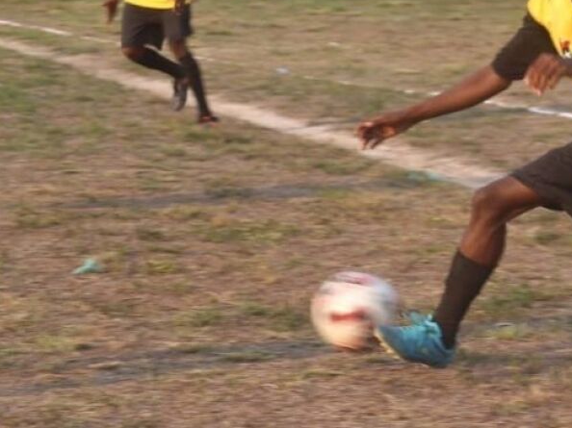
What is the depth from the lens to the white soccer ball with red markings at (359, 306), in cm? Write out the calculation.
Edges: (309, 310), (397, 310)
Physical size across the line of sight: about 28.1 cm
Apparent size = 397 - 309 = 88 px
Focal length: about 1670 px
Distance = focal length * physical size / apparent size = 1670 * 28.1 / 88 = 533.3 cm
